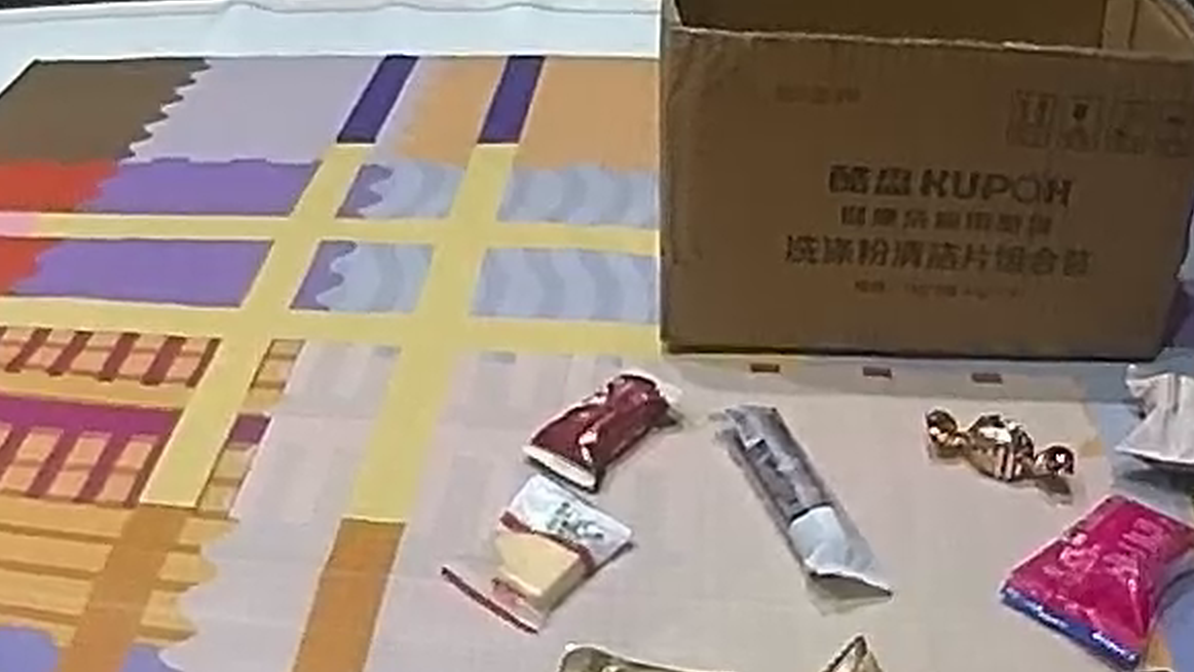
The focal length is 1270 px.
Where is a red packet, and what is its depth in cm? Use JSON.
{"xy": [601, 420], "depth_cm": 50.0}
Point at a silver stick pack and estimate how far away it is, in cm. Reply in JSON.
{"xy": [800, 498], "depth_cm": 45.9}
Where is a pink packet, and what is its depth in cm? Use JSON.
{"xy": [1106, 570], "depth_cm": 40.8}
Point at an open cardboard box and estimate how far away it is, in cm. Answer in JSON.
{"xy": [927, 202], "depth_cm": 50.2}
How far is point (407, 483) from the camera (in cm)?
49.5
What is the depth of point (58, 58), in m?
0.903
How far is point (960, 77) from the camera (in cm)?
46.8
